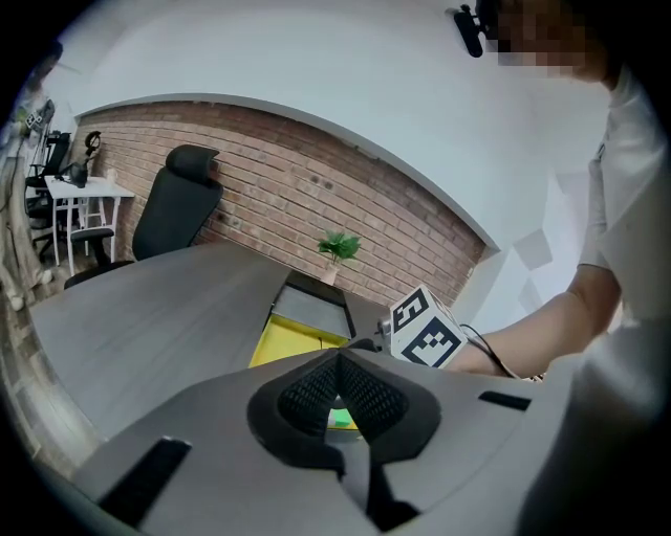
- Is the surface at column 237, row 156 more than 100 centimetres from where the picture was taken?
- No.
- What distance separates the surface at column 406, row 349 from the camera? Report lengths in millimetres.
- Close to 145 millimetres.
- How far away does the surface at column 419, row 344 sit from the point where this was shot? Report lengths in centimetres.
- Roughly 14 centimetres.
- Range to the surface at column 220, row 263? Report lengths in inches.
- It's 19 inches away.
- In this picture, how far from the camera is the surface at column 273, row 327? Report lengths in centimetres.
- Looks like 34 centimetres.
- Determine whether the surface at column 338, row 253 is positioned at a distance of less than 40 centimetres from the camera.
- No.
